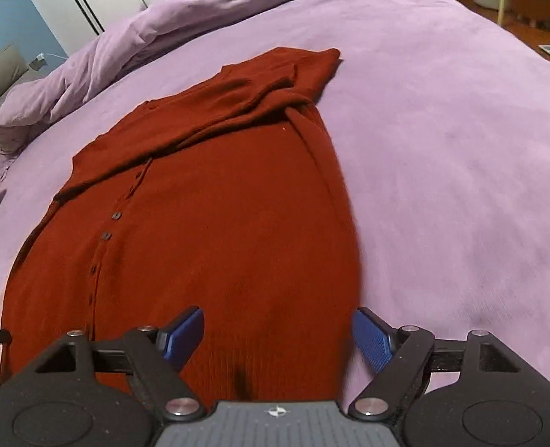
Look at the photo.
* **the spot at pixel (362, 239) depth (from camera):** 7.5 inches
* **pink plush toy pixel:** not in the image
* **the cardigan at pixel (204, 221) distance from the spot at pixel (435, 281):** 7.2 inches
